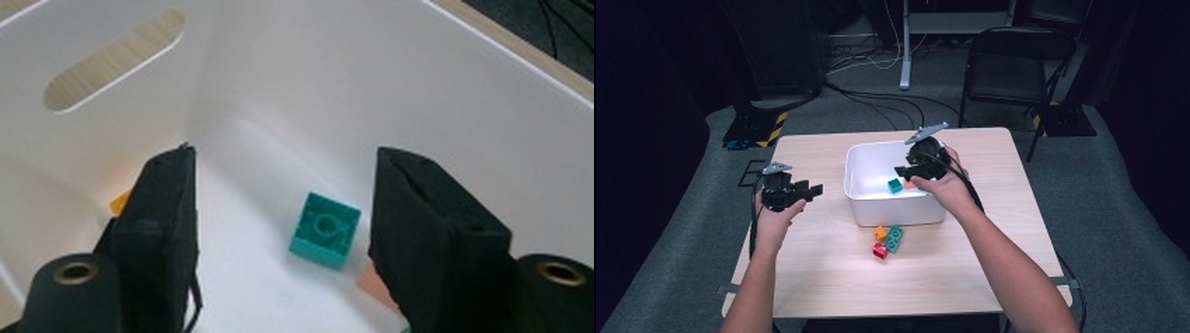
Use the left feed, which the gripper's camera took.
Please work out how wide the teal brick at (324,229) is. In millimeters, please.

32 mm

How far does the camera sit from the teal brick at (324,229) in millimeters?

296 mm

